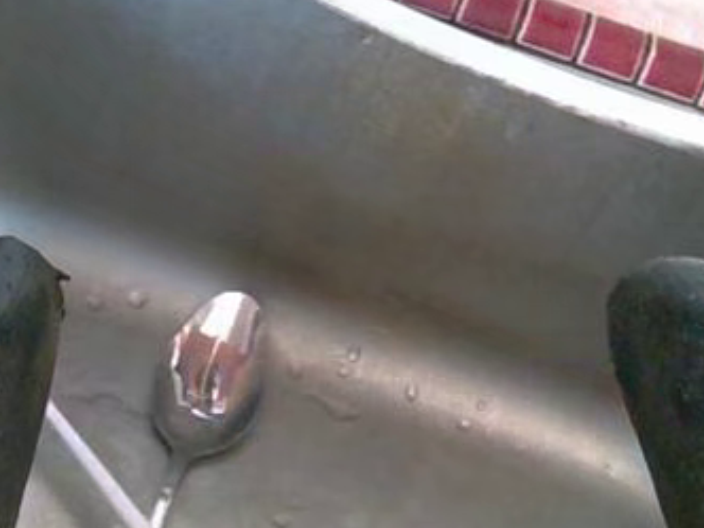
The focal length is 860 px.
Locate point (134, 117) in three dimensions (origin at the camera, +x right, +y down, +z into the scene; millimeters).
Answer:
(-79, -53, 301)

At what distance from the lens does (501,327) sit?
0.33 m

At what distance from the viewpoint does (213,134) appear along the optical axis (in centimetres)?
29.9

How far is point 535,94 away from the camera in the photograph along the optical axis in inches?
10.10

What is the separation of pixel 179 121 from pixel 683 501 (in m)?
0.24

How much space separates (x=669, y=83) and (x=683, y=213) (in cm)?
4.0

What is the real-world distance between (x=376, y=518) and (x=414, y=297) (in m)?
0.08

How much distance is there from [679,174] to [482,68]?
69mm

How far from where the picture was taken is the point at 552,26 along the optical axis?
10.82 inches

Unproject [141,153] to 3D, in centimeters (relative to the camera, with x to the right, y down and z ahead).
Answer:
(-7.9, -4.1, 30.9)

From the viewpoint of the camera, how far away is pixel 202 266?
33.1 cm

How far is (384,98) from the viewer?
27.6 cm

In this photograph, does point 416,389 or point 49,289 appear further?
point 416,389

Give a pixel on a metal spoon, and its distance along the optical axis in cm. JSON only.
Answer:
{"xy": [208, 361], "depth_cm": 30.7}

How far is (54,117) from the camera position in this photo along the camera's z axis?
0.30 meters

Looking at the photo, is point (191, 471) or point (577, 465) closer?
point (191, 471)

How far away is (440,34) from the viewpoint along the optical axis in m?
0.26

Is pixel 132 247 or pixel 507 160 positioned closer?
pixel 507 160
